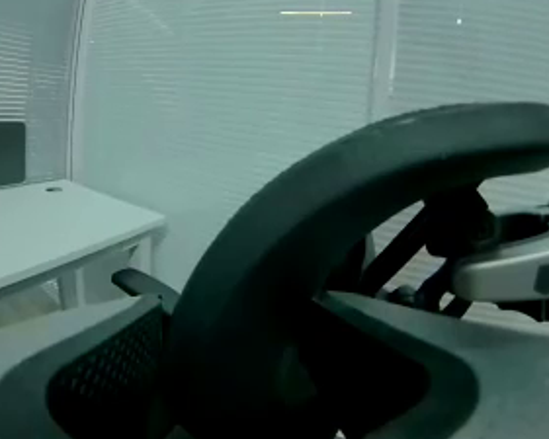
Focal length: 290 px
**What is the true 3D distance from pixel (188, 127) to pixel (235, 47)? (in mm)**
290mm

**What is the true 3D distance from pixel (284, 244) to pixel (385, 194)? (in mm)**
29mm

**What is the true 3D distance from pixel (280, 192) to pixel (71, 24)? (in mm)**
1410mm

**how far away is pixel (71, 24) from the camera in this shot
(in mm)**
880mm

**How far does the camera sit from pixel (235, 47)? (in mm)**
747mm

